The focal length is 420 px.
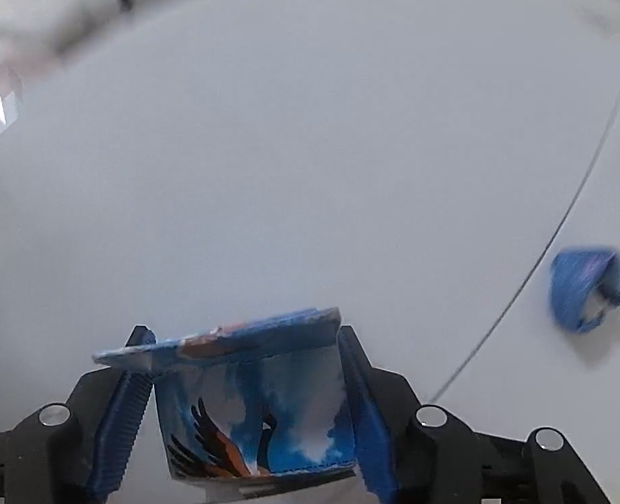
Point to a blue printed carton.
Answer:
(257,409)

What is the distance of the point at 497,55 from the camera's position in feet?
0.698

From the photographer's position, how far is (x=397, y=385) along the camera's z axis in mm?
91

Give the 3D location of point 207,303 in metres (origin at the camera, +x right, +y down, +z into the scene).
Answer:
(-0.041, 0.021, 0.164)

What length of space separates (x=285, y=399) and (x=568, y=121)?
0.233 metres

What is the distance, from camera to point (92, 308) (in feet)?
0.512

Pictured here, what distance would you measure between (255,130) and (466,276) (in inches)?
4.60

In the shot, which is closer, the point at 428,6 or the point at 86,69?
the point at 86,69

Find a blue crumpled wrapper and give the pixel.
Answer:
(585, 290)

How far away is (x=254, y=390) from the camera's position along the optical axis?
100 mm

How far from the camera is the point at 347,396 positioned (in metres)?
0.101

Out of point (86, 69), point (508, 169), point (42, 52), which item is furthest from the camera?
point (42, 52)

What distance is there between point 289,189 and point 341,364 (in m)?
0.094

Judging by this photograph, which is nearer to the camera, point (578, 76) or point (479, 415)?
point (479, 415)

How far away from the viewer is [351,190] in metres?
0.182

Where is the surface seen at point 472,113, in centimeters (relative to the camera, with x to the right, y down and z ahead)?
(8.8, -7.0, 20.1)

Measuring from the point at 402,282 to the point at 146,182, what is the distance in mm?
119

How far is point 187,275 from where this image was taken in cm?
16.5

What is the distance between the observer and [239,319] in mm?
165
